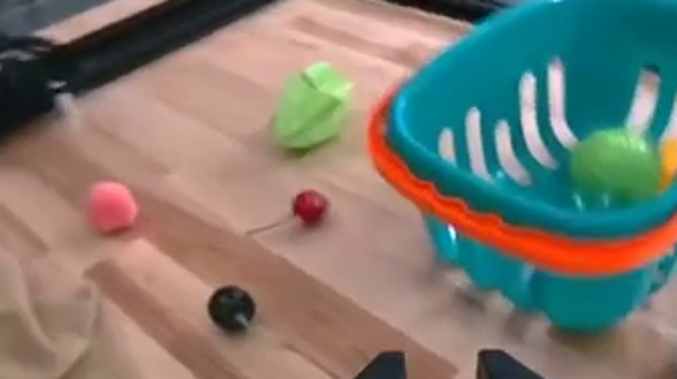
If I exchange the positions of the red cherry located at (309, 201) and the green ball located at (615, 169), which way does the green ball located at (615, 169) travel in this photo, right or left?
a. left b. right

a. left

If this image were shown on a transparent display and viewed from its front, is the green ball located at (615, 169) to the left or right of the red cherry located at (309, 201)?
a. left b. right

b. right

